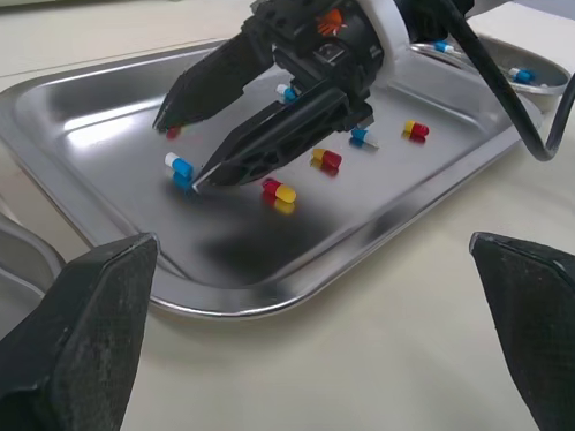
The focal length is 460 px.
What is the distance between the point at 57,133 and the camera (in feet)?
0.787

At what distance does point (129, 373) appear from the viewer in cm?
8.4

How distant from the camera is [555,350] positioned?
0.075 meters

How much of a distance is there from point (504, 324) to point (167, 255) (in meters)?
0.136

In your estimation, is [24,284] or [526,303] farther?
[24,284]

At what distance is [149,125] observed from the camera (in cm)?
27.3

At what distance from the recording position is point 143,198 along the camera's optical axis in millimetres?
218

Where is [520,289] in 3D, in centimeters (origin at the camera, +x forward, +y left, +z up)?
(8.5, -4.3, -1.4)

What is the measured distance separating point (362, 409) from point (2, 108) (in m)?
0.214

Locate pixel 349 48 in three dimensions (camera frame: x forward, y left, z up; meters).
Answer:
(0.186, -0.026, 0.069)

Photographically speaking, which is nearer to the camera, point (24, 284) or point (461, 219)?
point (24, 284)

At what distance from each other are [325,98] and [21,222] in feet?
0.459

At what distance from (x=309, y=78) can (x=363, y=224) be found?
0.245ft

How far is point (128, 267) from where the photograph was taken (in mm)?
83

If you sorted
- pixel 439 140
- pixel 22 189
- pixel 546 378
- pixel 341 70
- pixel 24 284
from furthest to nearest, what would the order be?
pixel 439 140 > pixel 22 189 > pixel 341 70 > pixel 24 284 > pixel 546 378

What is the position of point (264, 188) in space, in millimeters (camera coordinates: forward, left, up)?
(233, 12, 14)

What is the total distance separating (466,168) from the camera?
23.3 cm

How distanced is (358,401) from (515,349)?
0.077 m

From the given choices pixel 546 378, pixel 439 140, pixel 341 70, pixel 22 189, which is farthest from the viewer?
pixel 439 140

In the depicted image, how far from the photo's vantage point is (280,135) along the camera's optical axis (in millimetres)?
184

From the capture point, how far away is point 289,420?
5.64 inches

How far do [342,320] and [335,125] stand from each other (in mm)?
82

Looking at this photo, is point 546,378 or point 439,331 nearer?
point 546,378
